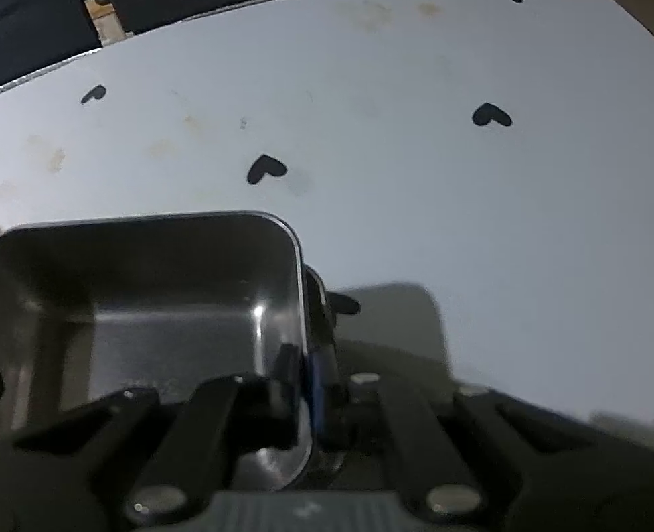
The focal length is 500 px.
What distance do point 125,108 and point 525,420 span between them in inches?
18.28

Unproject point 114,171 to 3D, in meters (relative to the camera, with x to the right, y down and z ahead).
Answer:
(-0.181, -0.080, 0.395)

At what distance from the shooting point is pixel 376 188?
343 millimetres

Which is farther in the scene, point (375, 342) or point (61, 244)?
point (375, 342)

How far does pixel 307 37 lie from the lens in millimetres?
457

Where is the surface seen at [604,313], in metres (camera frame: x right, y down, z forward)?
(0.169, 0.030, 0.269)

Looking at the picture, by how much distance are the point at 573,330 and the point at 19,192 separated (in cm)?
46.8

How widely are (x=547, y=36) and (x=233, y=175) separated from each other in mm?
327

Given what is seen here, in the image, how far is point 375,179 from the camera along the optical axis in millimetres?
348

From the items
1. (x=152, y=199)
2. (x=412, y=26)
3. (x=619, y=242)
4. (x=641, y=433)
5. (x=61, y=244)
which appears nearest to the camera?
(x=61, y=244)

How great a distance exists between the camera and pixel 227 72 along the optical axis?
445 millimetres

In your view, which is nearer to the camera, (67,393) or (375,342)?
(67,393)

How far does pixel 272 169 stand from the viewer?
14.42 inches

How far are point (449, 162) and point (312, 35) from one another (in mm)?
214

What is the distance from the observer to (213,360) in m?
0.210

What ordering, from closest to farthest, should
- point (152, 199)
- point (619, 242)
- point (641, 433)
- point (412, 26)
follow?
point (641, 433) → point (619, 242) → point (152, 199) → point (412, 26)

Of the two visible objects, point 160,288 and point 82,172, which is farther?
point 82,172

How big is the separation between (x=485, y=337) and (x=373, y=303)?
0.228 feet

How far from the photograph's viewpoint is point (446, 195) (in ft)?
1.089

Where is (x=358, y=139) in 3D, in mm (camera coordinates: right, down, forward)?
(24, -96, 371)

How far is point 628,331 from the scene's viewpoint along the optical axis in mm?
260

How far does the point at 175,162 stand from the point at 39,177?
14.9cm

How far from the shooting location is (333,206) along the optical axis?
0.340 metres
